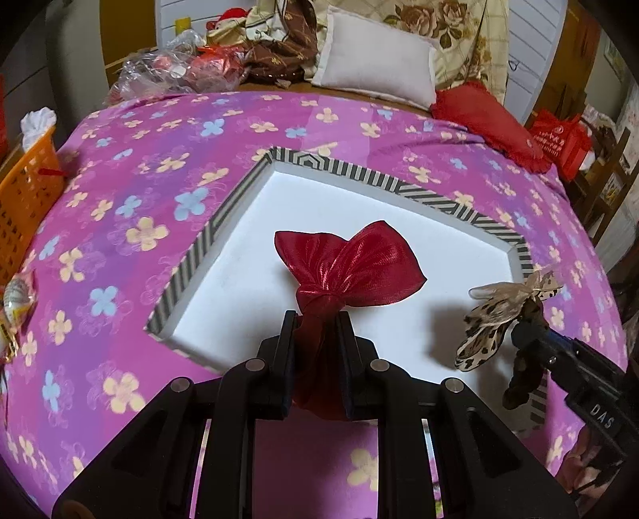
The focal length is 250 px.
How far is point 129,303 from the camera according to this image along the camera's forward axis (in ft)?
0.560

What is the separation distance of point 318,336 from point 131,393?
163 millimetres

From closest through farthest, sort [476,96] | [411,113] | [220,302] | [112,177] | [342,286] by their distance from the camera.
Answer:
[342,286], [220,302], [112,177], [411,113], [476,96]

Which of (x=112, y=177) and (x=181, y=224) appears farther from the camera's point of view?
(x=112, y=177)

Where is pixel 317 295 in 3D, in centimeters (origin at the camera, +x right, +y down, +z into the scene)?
(0.1, 1.6, 11.7)

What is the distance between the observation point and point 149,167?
0.275 metres

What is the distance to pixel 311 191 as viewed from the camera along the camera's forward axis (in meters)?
0.263

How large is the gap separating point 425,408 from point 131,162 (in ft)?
1.424

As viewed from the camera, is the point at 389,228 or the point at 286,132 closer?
the point at 389,228

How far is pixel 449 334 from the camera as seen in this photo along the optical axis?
188mm

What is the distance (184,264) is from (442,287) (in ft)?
0.735

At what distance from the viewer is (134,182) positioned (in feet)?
0.841

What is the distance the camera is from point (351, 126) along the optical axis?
1.222 ft

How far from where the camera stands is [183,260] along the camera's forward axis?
0.158m

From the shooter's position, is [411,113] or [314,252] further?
[411,113]

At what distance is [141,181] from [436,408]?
1.216 feet

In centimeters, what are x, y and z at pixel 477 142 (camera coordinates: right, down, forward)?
(39.4, -29.1, 45.5)

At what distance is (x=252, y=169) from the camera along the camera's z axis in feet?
0.728

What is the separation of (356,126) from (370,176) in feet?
0.618

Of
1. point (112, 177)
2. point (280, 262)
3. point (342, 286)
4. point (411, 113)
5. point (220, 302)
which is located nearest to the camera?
point (342, 286)

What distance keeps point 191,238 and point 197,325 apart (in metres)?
0.090

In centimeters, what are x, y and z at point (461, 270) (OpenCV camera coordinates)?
(15.4, 0.9, 22.9)

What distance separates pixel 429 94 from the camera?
0.593m
